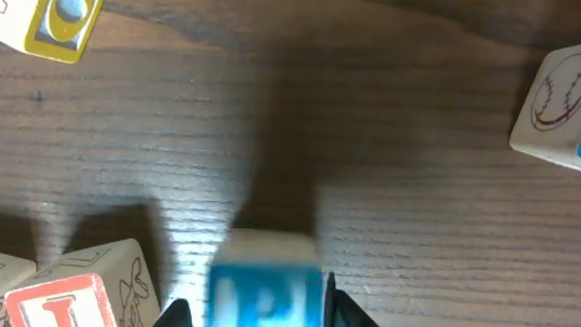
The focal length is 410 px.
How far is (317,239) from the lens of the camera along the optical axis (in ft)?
0.435

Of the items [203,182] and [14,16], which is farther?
[203,182]

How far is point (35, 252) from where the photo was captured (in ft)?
0.432

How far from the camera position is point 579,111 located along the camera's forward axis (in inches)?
4.08

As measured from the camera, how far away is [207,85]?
12.6 centimetres

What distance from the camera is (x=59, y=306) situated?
10.3 cm

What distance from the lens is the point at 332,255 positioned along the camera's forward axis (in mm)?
133

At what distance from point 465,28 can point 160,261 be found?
4.73 inches

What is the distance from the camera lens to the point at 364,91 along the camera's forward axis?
0.417 ft

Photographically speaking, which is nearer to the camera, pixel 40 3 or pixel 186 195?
pixel 40 3

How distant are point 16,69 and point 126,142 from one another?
0.141 ft

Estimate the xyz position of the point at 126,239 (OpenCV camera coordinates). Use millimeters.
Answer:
(-55, 25, 131)

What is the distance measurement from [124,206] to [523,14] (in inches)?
5.32

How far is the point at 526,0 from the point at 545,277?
3.35 inches

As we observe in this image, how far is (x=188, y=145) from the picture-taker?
0.420ft

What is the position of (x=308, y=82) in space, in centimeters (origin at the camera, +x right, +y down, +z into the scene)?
(0.5, -2.4, 12.6)

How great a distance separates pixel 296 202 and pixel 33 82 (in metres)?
0.094

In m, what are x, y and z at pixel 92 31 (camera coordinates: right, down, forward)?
(-0.062, -0.041, 0.123)

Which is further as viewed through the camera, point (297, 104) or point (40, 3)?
point (297, 104)

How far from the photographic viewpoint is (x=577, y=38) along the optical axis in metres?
0.126

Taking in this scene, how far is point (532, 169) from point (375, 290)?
0.200ft
